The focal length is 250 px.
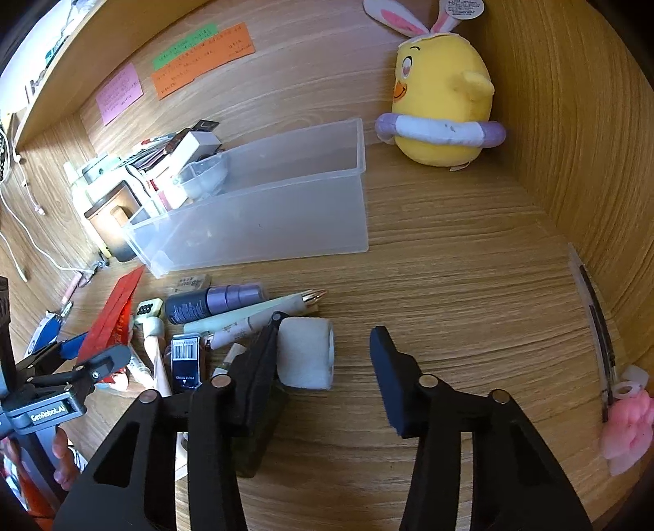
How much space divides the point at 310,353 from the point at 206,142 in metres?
0.387

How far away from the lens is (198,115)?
347 millimetres

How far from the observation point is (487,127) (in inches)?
6.89

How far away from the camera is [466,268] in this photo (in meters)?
0.161

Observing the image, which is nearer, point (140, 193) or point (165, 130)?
point (140, 193)

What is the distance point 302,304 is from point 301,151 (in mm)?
209

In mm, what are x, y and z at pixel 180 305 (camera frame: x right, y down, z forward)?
(-112, 27, 176)

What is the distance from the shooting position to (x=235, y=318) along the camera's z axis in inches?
6.67

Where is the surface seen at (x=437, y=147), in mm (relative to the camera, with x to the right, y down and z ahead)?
(118, -127, 218)

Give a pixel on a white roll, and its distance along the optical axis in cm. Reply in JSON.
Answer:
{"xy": [307, 353], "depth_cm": 11.1}

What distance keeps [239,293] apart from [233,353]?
1.87 inches

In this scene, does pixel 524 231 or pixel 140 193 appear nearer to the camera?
pixel 524 231

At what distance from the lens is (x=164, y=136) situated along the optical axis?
348 millimetres

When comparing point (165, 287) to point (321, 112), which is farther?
point (321, 112)

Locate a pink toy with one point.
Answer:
(628, 428)

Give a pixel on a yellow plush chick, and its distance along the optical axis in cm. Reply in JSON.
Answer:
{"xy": [442, 110], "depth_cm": 19.0}

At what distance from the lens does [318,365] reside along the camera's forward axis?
10.9 cm

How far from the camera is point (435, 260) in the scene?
174 mm

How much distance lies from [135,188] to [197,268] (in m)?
0.232

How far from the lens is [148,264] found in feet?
0.795
